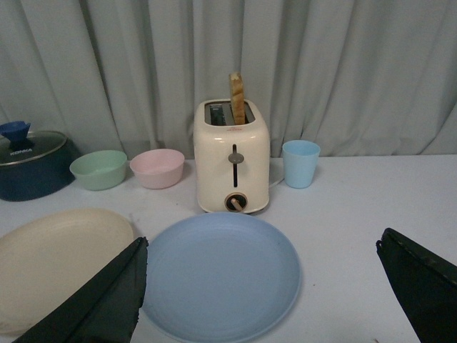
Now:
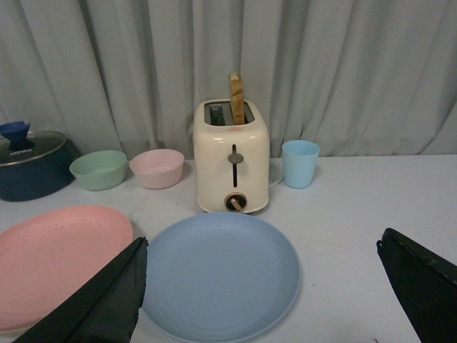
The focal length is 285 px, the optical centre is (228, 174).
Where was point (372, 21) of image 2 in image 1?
[373, 20]
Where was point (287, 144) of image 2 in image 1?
[287, 144]
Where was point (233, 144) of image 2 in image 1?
[234, 144]
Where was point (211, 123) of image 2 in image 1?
[212, 123]
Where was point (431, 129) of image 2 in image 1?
[432, 129]
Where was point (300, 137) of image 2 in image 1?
[300, 137]
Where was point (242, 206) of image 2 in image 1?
[242, 206]
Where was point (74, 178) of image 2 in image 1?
[74, 178]
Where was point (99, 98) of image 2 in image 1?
[99, 97]
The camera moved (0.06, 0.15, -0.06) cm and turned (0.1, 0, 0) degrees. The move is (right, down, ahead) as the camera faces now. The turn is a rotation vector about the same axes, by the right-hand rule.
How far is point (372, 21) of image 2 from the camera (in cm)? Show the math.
Match in image 1: (373, 20)
Lens distortion: small
Corrected for the turn = (373, 20) rotated by (-0.1, 0, 0) degrees = (373, 21)
Shift in x = 373 - 372 = 1 px, too small to triangulate
Estimated depth ≈ 54.7 cm
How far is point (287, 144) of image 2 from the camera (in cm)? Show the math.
Match in image 1: (287, 144)
Lens distortion: small
Corrected for the turn = (287, 144) rotated by (-0.1, 0, 0) degrees = (287, 145)
Shift in y = 145 - 144 = 1 px, too small to triangulate
Estimated depth ≈ 62.0 cm
